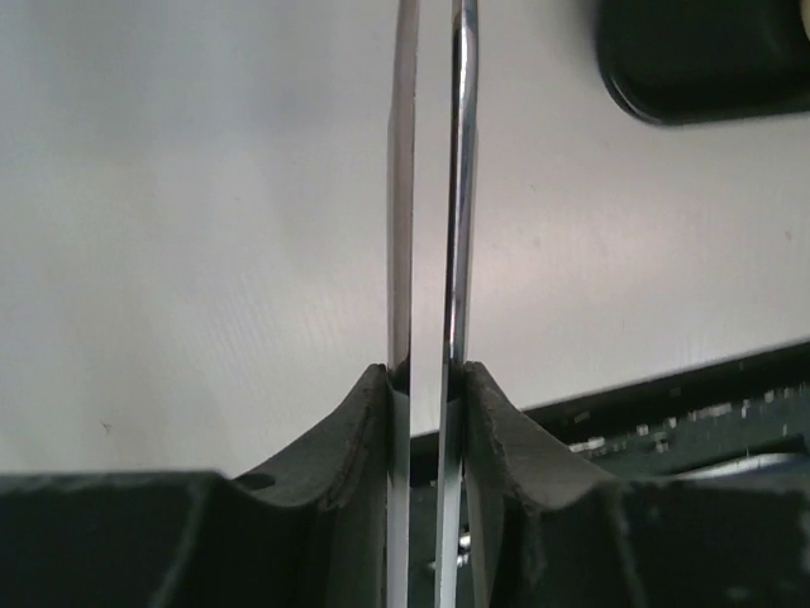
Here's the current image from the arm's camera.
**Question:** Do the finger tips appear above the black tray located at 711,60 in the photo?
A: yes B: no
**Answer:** B

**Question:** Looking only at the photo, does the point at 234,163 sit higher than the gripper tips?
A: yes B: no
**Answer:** A

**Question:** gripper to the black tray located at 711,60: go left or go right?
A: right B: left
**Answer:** A

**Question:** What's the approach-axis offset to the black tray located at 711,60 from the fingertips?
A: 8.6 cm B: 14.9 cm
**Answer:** B

